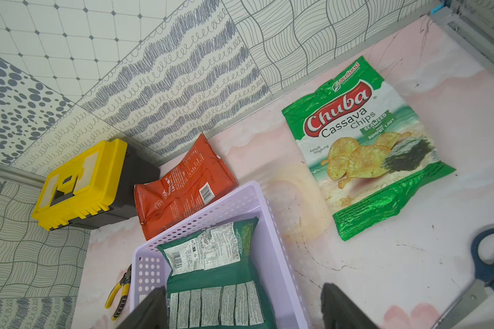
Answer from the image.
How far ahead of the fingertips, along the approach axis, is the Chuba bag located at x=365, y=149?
Ignoring sideways offset, the Chuba bag located at x=365, y=149 is ahead of the fingertips along the approach axis by 28 cm.

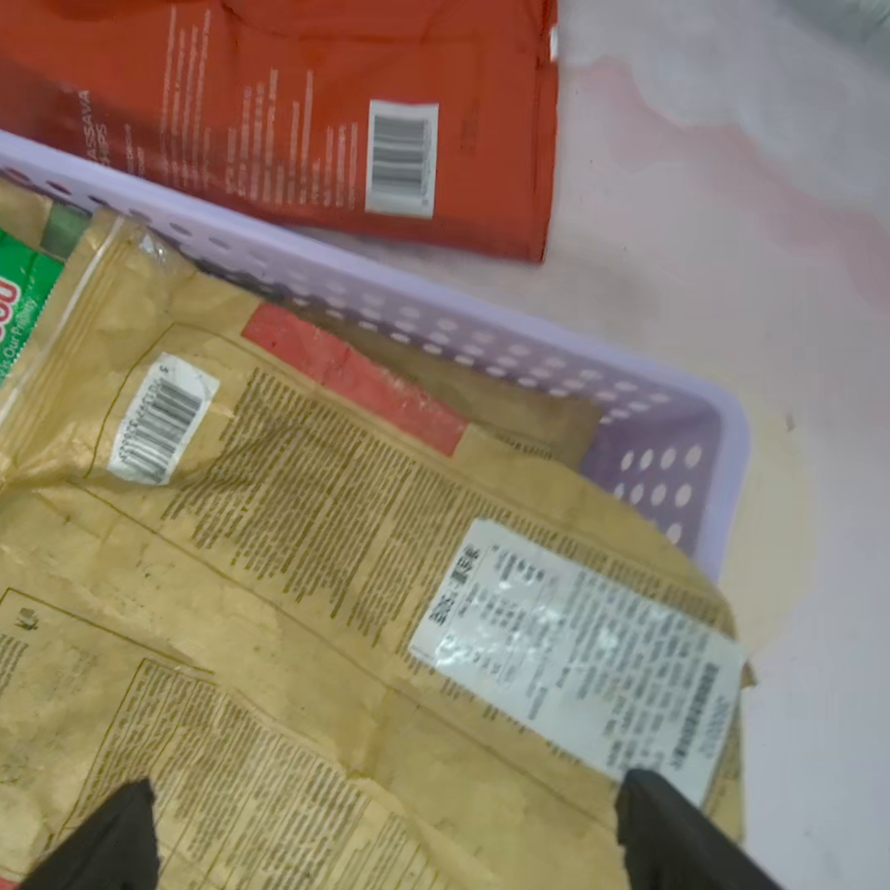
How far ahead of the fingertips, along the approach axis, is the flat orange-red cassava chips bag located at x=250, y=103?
Ignoring sideways offset, the flat orange-red cassava chips bag located at x=250, y=103 is ahead of the fingertips along the approach axis by 24 cm.

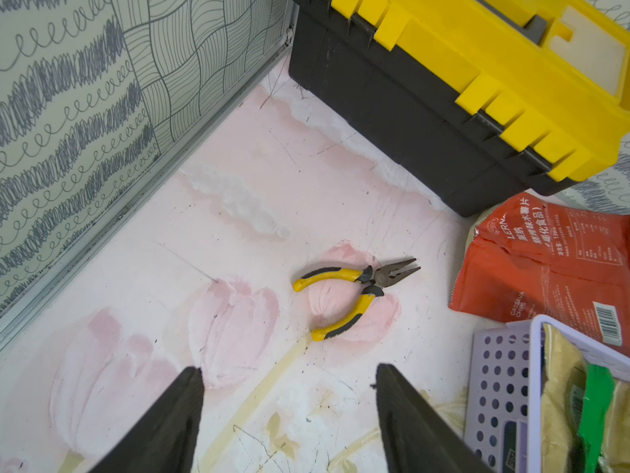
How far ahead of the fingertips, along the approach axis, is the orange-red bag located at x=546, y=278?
Ignoring sideways offset, the orange-red bag located at x=546, y=278 is ahead of the fingertips along the approach axis by 21 cm.

